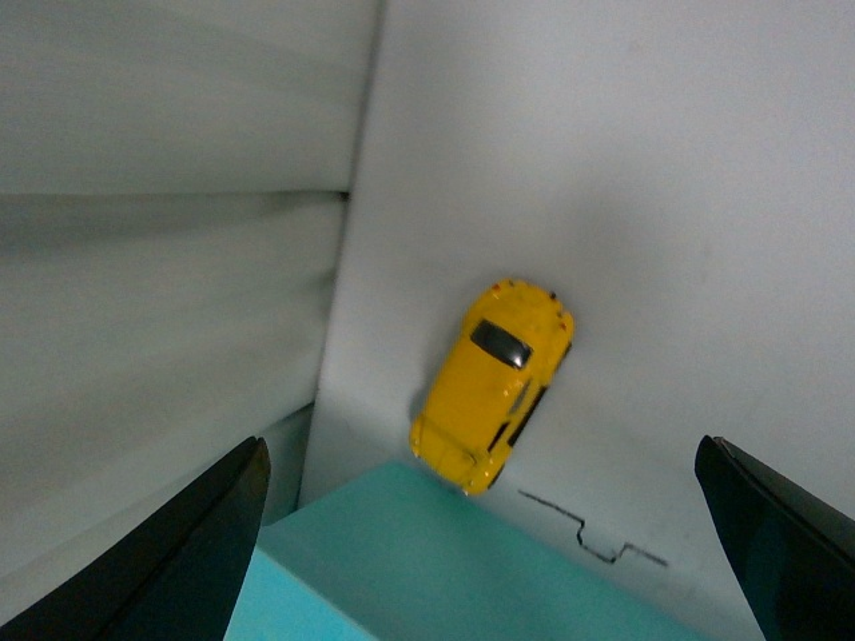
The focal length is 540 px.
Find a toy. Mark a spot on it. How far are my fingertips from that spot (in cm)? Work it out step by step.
Where the fingertips would meet: at (473, 440), depth ≈ 10.2 cm
Toy: at (494, 385), depth ≈ 21.4 cm
Ahead = object depth − fingertip depth = 21.4 − 10.2 = 11.2 cm
Right of the fingertips ≈ 1.8 cm
Down from the fingertips ≈ 0.1 cm
Total distance = √(ahead² + right² + down²) = √(11.2² + 1.8² + 0.1²) = 11.3 cm
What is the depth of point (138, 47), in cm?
14.4
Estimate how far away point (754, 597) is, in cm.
8.4
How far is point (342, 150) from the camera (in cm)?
26.5
